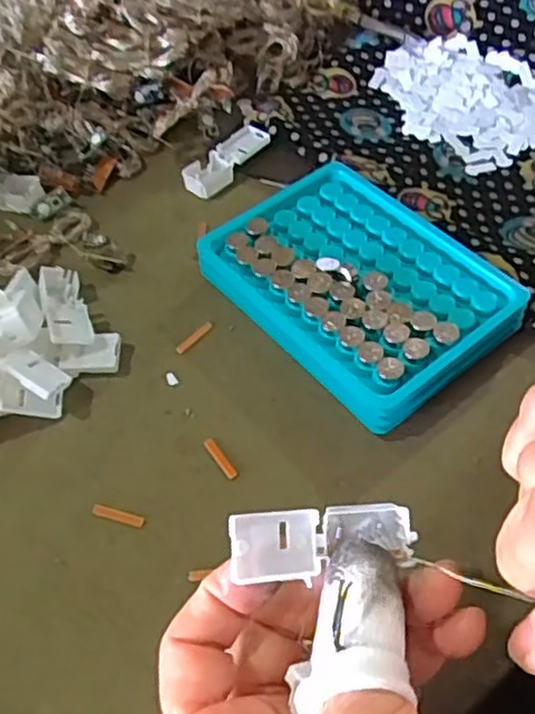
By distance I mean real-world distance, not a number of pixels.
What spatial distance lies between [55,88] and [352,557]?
0.344 meters

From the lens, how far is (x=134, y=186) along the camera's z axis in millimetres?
417

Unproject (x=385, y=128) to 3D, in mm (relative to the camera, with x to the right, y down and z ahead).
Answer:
(71, -137, 426)

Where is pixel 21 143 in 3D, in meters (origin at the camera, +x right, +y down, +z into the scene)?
(-0.137, -0.119, 0.404)

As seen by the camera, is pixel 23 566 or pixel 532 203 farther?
pixel 532 203

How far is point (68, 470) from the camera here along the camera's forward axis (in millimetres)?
303

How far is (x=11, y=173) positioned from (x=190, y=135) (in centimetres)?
10.6

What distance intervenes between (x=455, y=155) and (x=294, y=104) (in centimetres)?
10.7

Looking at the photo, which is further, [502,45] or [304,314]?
[502,45]

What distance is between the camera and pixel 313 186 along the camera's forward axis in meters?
0.373

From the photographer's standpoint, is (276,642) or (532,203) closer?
(276,642)

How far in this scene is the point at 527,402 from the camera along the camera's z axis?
199 millimetres

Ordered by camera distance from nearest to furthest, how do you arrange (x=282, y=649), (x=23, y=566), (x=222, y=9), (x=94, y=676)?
(x=282, y=649), (x=94, y=676), (x=23, y=566), (x=222, y=9)

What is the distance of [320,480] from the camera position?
29.3 centimetres

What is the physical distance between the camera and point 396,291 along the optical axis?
326mm

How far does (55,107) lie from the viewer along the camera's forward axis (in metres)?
0.423

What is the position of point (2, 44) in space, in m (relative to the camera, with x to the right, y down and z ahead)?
(-0.152, -0.179, 0.415)

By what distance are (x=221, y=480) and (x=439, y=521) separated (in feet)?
0.298

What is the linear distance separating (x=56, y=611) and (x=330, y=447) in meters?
0.126

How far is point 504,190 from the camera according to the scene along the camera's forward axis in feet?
1.281

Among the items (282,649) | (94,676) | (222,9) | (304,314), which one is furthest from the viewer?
(222,9)

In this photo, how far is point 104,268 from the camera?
373 mm

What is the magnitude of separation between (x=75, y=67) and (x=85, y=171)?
5.5 centimetres
